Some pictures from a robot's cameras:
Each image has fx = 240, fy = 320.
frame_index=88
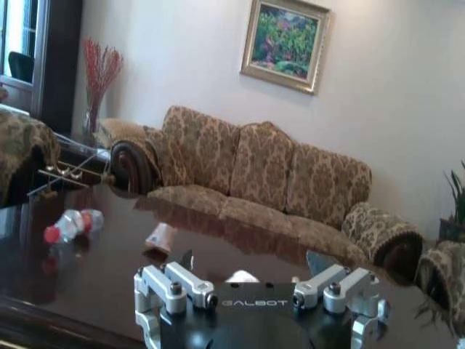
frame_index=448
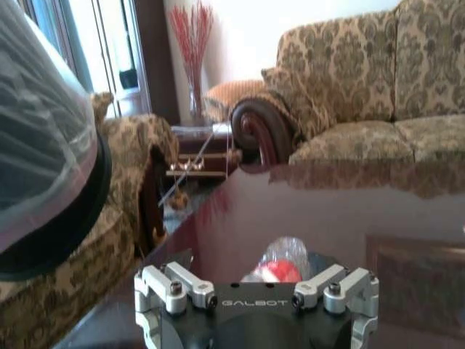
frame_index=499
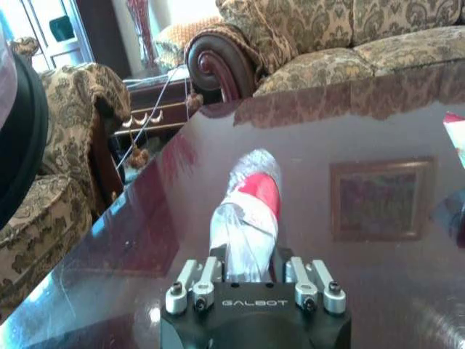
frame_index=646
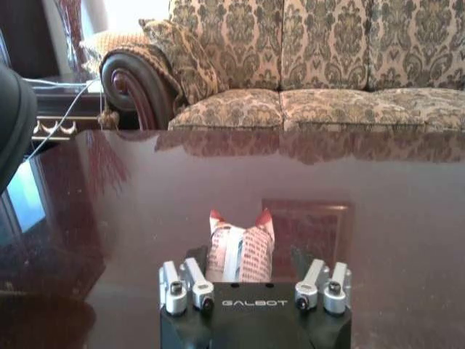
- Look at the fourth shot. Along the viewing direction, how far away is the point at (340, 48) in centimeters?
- About 144 centimetres
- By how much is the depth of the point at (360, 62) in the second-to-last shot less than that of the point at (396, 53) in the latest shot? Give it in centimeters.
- 31 centimetres
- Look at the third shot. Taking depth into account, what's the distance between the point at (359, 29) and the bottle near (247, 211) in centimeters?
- About 157 centimetres
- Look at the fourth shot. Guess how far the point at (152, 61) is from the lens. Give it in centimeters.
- About 108 centimetres
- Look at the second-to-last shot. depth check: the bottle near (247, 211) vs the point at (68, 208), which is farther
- The point at (68, 208)
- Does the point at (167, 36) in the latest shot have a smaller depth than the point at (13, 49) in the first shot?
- Yes
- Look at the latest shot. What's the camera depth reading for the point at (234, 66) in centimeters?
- About 151 centimetres
